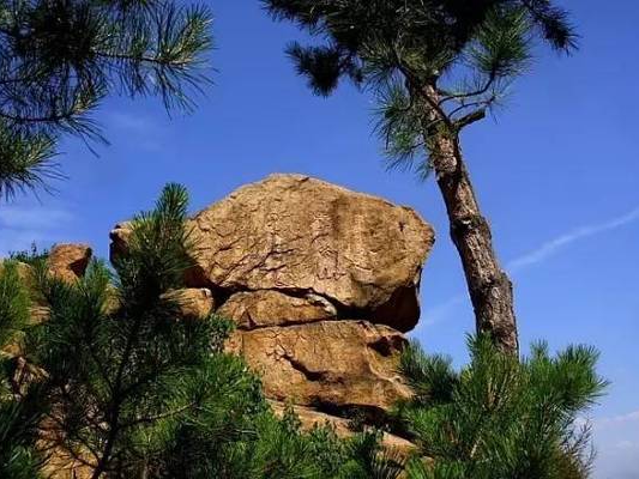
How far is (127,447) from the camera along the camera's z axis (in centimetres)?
269

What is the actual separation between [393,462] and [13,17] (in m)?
2.06

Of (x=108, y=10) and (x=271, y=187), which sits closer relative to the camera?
(x=108, y=10)

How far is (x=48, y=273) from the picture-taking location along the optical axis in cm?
265

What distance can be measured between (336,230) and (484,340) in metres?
8.42

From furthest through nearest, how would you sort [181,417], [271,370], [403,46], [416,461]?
[271,370] → [403,46] → [181,417] → [416,461]

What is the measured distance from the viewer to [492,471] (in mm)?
2211

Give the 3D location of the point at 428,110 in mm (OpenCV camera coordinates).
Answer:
(775, -916, 5334)

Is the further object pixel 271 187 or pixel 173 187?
pixel 271 187

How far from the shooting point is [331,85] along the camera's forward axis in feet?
23.5

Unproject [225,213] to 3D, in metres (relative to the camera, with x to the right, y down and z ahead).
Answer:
(-1.36, -0.38, 10.92)

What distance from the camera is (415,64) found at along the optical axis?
5.05 m

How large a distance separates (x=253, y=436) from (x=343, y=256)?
8025 millimetres

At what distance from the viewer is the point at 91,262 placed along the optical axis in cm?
256

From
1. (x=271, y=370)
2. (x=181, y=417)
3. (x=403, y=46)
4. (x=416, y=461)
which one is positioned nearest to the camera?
(x=416, y=461)

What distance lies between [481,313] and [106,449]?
10.8 ft

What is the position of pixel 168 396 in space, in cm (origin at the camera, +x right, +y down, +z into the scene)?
(-53, 55, 263)

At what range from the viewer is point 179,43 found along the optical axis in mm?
2809

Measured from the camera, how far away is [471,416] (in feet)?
7.91

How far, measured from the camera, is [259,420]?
2955mm

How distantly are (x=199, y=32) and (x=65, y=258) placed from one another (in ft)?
30.3

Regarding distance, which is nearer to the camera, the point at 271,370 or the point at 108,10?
the point at 108,10

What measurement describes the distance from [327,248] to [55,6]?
326 inches
